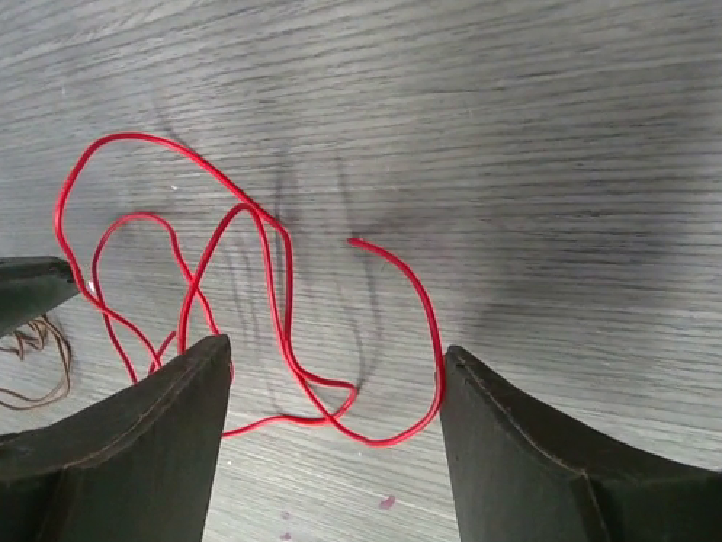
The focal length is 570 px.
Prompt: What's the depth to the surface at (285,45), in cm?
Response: 14.2 centimeters.

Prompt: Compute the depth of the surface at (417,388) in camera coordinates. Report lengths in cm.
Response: 17.1 centimeters.

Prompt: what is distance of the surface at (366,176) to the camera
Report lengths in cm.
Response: 14.7 centimeters.

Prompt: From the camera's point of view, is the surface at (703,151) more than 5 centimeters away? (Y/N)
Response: Y.

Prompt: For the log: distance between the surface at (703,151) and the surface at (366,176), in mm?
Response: 74 millimeters.

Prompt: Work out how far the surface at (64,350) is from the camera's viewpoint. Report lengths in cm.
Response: 27.4 centimeters.

